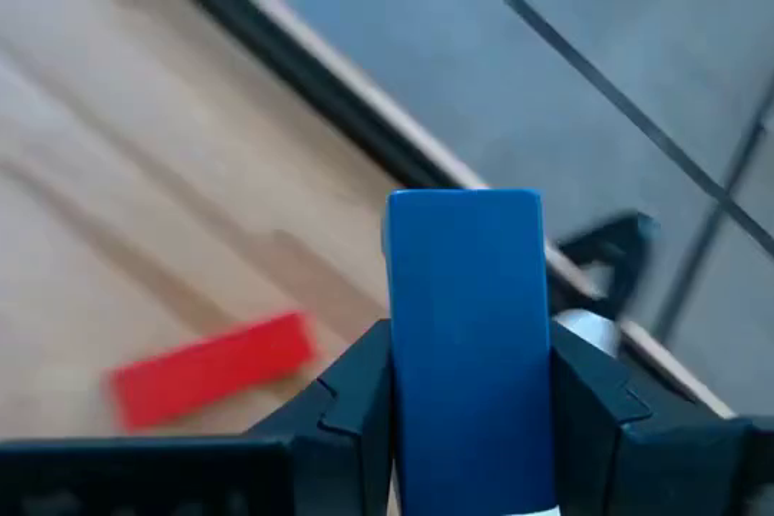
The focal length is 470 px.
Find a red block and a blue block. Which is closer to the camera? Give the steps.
Red block: pixel (165, 386), depth ~ 21.3 cm
Blue block: pixel (460, 234), depth ~ 8.8 cm
Depths: 8.8 < 21.3
Answer: blue block
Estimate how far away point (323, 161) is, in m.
0.286
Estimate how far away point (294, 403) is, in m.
0.068
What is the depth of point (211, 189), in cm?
25.8
